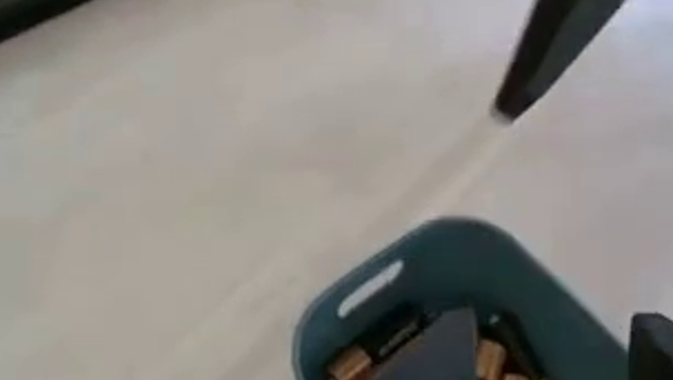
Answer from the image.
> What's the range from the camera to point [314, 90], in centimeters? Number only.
39.1
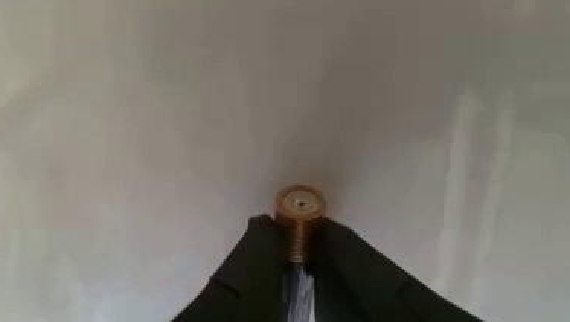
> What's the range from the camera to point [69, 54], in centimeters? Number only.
10.4
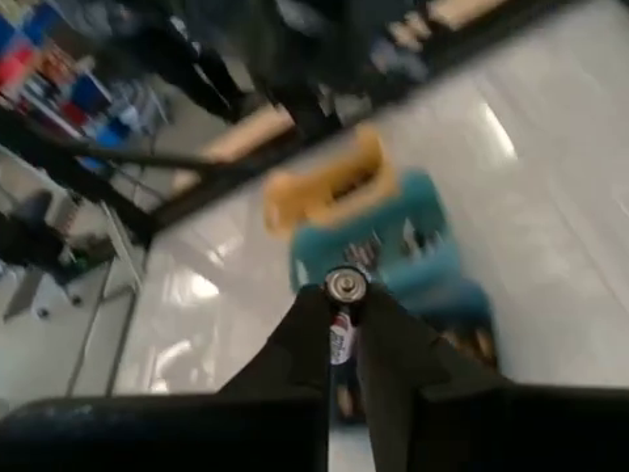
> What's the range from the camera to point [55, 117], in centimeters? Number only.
324.5
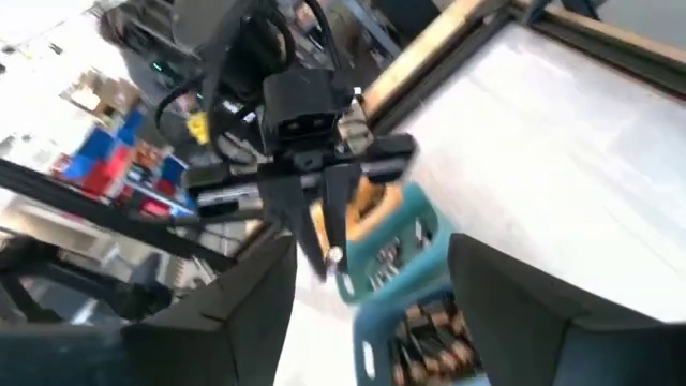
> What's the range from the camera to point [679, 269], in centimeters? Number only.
25.8
